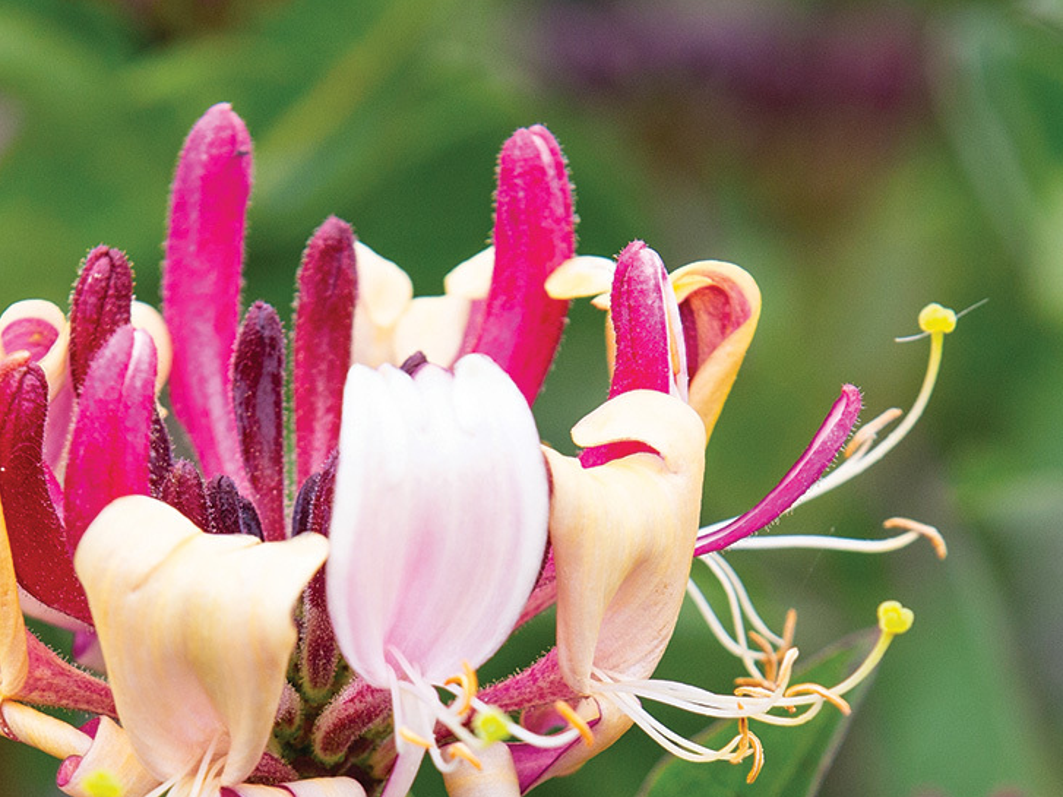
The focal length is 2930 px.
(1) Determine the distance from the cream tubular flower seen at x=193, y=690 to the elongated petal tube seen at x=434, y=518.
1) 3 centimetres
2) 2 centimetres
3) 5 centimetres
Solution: 2
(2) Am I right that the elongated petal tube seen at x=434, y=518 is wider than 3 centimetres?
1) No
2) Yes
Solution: 1
